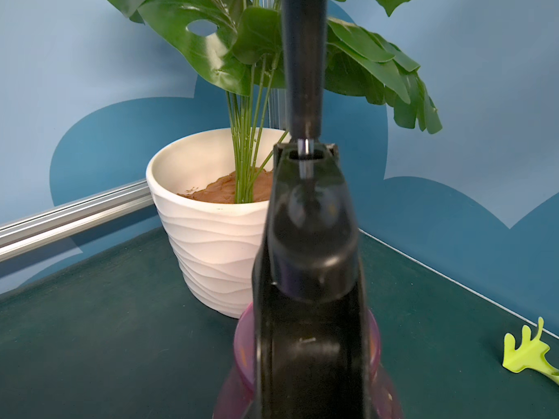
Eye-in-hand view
Shift the hand to face the leafy green plant: how much over and up or down? Report lengths in centimeters.
Answer: Needs 6.4 centimeters to the left and 11.8 centimeters up to point at the leafy green plant.
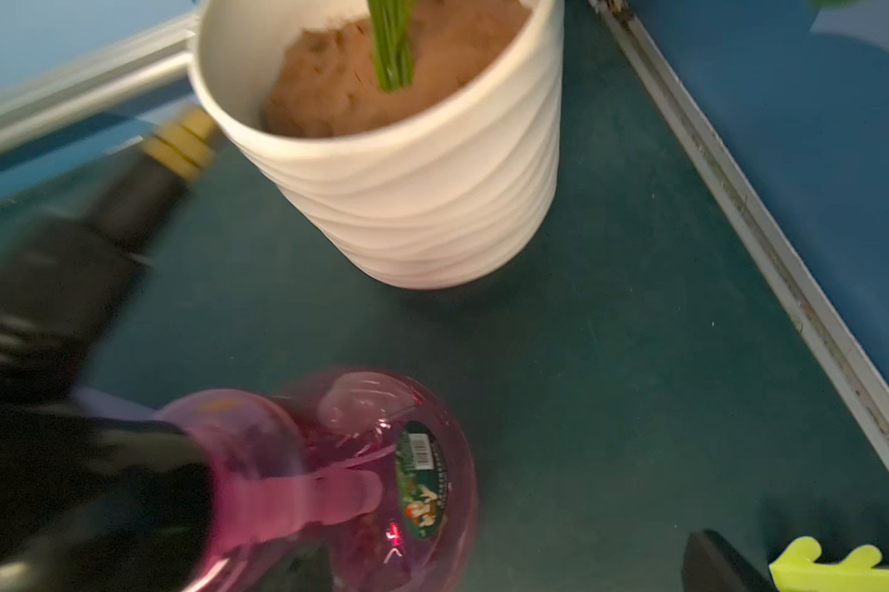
Shift the hand to face the white ribbed plant pot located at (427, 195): how much over and up or down? Report lengths in centimeters.
Answer: Needs 3.3 centimeters to the left and 5.2 centimeters up to point at the white ribbed plant pot.
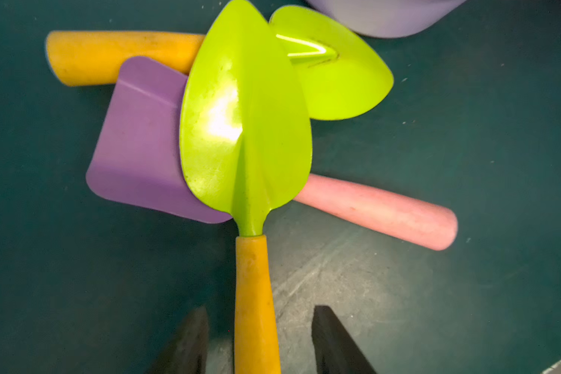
Shift the hand to face the purple trowel located at (135, 173): how much over and up or down? Report lengths in centimeters.
Answer: Needs 5.2 centimeters to the left and 4.0 centimeters up to point at the purple trowel located at (135, 173).
